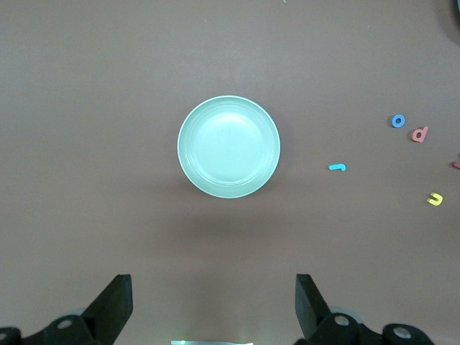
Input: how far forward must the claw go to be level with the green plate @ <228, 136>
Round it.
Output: Approx. 16 in.
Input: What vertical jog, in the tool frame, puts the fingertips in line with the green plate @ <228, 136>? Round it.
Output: 4 in up.
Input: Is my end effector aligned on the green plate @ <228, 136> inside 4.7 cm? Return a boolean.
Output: False
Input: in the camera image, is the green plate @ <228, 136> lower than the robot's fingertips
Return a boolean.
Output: False.
